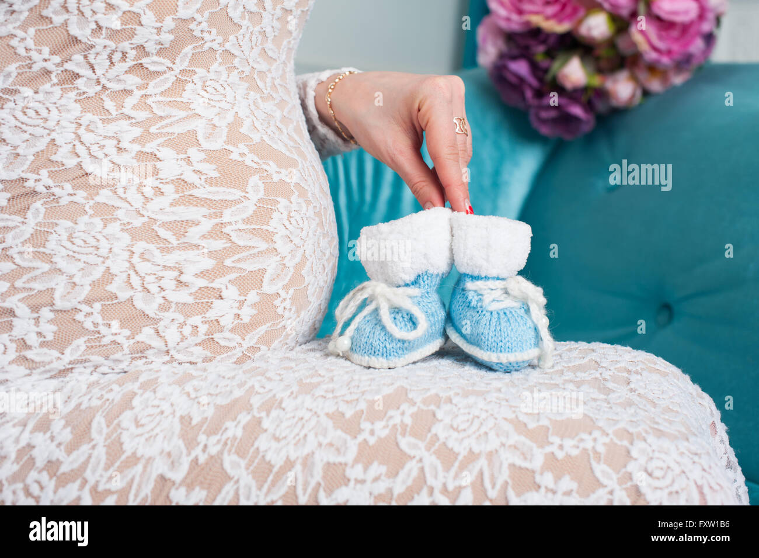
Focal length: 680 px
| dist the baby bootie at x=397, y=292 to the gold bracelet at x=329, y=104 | 8.4 inches |
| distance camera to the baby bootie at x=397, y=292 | 17.0 inches |
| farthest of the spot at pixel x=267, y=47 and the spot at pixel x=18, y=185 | the spot at pixel x=267, y=47 |
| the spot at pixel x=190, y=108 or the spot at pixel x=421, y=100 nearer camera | the spot at pixel x=190, y=108 |
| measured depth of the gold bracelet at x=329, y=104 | 22.4 inches |
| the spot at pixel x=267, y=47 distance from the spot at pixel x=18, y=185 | 7.2 inches |
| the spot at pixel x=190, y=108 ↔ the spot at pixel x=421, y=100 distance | 6.6 inches |
